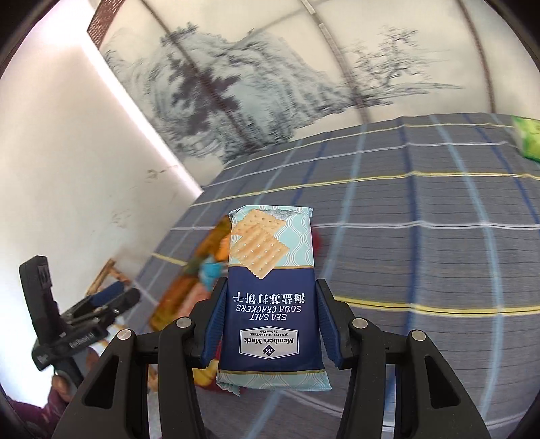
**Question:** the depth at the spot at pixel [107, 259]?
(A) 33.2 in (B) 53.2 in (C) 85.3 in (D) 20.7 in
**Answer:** A

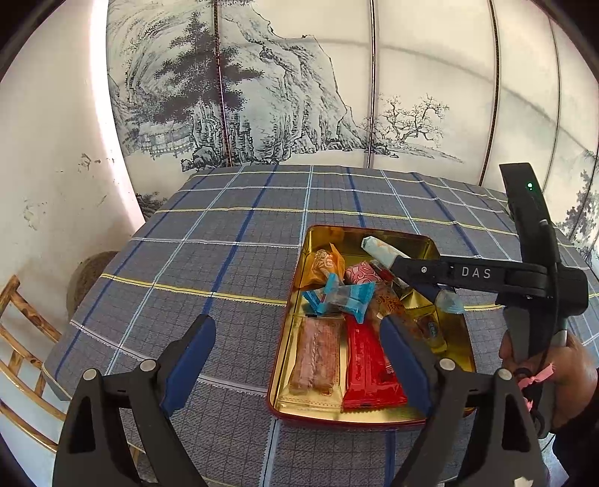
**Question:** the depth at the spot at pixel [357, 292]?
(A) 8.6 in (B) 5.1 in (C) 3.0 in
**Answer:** A

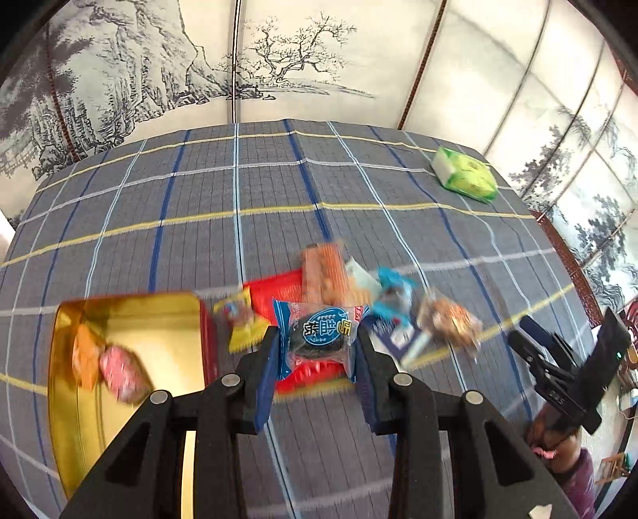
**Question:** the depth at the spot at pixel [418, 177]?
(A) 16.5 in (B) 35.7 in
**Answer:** A

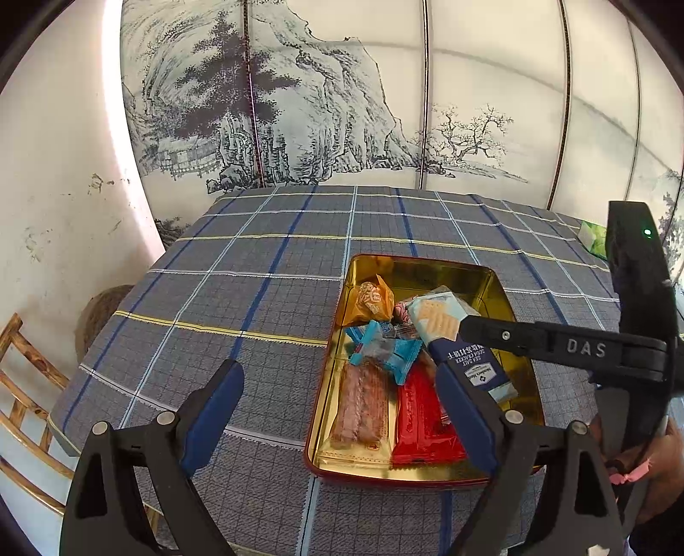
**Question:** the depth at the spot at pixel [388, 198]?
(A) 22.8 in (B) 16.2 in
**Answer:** A

